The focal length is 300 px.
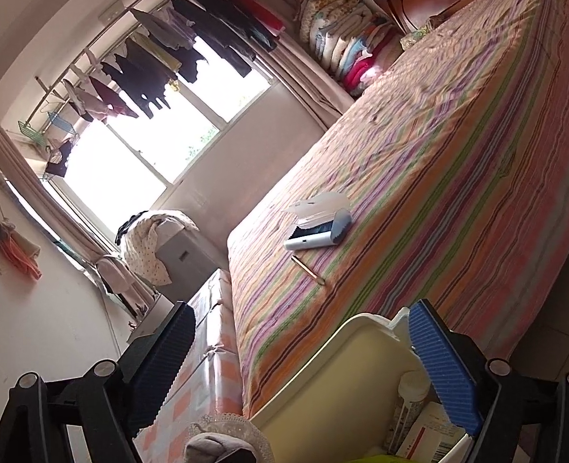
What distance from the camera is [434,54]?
89.9 centimetres

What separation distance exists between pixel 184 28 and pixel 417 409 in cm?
266.9

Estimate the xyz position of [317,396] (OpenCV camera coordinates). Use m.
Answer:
(0.029, 0.153, 0.252)

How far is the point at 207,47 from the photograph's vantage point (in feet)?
7.891

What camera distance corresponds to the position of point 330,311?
0.340 metres

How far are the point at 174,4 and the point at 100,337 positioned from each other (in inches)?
99.56

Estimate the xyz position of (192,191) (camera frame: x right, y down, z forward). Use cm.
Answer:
(-86.4, -36.7, 273.3)

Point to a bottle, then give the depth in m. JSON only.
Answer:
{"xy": [406, 402], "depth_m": 0.248}

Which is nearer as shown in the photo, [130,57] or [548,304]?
[548,304]

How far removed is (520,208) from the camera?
365 mm

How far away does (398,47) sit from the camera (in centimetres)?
199.7

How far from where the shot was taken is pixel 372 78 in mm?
2190

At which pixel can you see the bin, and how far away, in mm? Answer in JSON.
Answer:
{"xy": [349, 347], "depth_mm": 257}

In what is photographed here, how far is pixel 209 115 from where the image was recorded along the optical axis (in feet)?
8.962

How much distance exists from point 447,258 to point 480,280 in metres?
0.069

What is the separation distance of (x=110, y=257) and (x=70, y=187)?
141.0 cm

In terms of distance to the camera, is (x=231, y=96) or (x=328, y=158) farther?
(x=231, y=96)

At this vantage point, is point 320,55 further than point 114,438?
Yes

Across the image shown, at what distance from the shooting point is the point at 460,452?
10.4 centimetres
